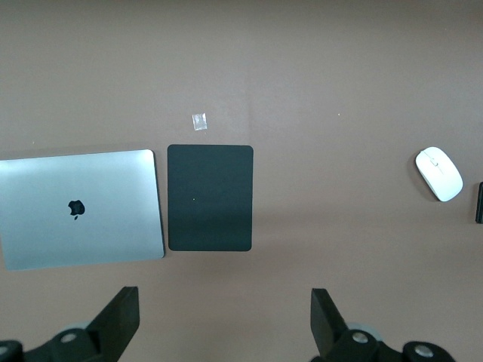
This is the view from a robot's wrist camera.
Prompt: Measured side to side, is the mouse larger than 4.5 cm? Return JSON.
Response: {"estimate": true}

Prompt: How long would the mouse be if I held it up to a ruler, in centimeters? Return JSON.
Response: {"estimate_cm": 11.4}

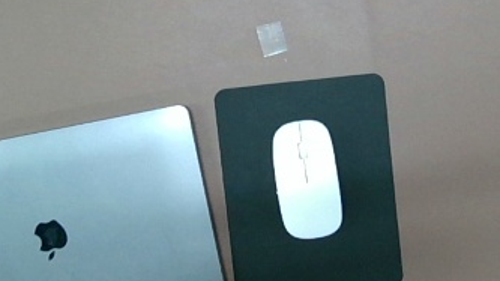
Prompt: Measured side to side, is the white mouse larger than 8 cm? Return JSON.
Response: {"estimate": false}

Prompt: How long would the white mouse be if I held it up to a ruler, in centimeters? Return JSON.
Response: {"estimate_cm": 11.2}

